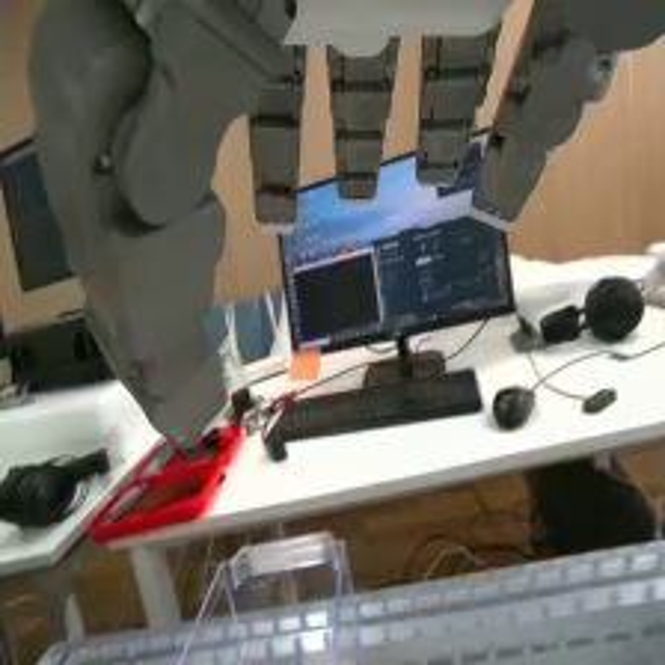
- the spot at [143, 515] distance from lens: 663 millimetres.
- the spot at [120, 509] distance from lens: 734 millimetres.
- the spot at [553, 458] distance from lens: 612 millimetres.
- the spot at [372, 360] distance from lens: 1136 millimetres.
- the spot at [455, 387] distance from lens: 829 millimetres.
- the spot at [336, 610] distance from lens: 289 millimetres.
